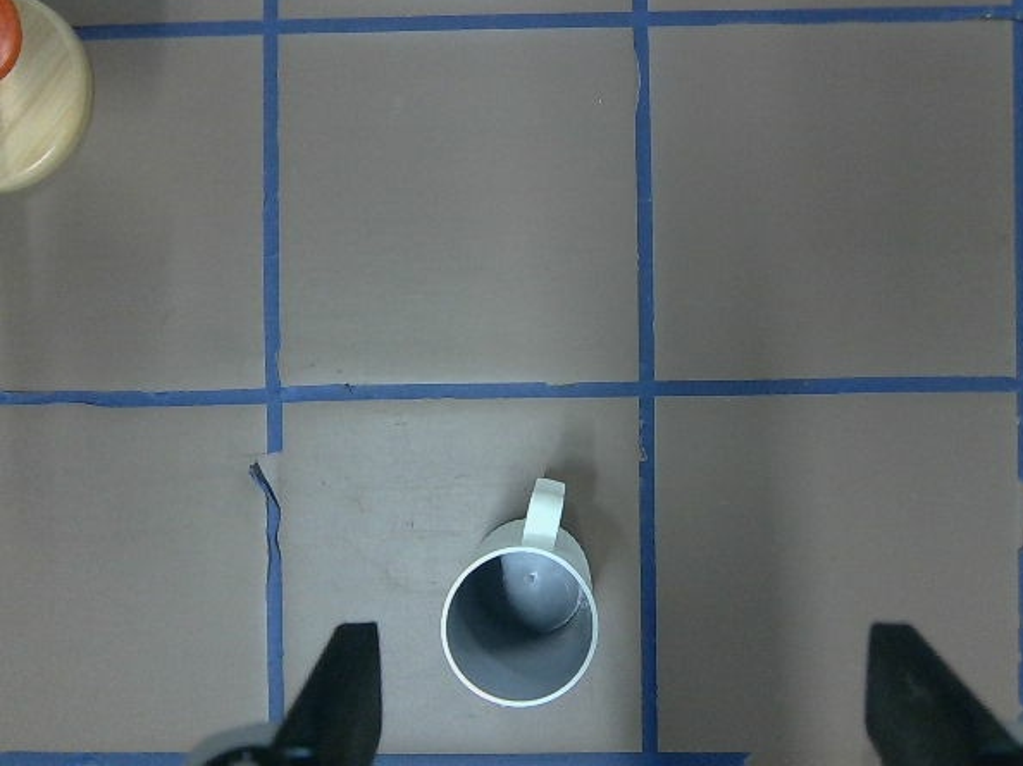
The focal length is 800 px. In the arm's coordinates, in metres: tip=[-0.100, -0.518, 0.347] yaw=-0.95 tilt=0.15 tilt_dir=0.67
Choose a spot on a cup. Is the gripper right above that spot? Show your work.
Cup: at (522, 632)
Where the gripper would land: (584, 463)
Offset right in the image ≈ -0.042 m
Offset up in the image ≈ -0.107 m
Image right, in the arm's axes = (cos(yaw), sin(yaw)) = (cos(-0.95), sin(-0.95)) = (0.582, -0.813)
Image up, in the arm's axes = (-sin(yaw), cos(yaw)) = (0.813, 0.582)
Move = offset right × image right + offset up × image up = -0.042 × (0.582, -0.813) + (-0.107) × (0.813, 0.582) = (-0.111, -0.028) m
Goal = tip + move = (-0.100, -0.518) + (-0.111, -0.028) = (-0.211, -0.546) m
Length of the move = √((-0.111)² + (-0.028)²) = 0.114 m
Lined up (within 0.02 m)? 0.114 ≥ 0.02, so no
